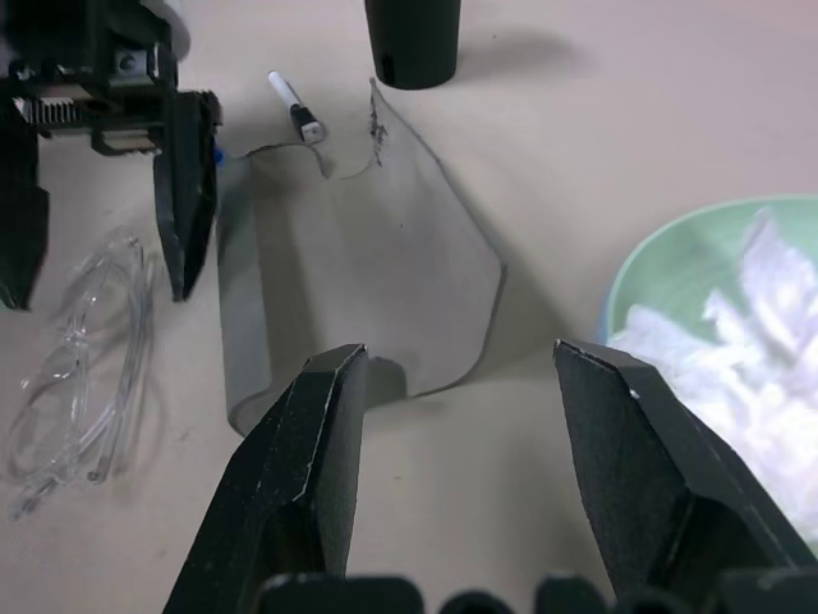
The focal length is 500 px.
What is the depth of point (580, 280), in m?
0.21
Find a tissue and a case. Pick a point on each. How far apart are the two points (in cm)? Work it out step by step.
Tissue: pixel (767, 344), depth ≈ 13.8 cm
Case: pixel (358, 282), depth ≈ 21.6 cm
Gap in the image plane ≈ 12.2 cm
Depth gap = 21.6 − 13.8 = 7.8 cm
Distance = √(gap in the image plane² + depth gap²) = √(12.2² + 7.8²) = 14.5 cm
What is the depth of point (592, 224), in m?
0.24
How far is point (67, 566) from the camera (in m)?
0.15
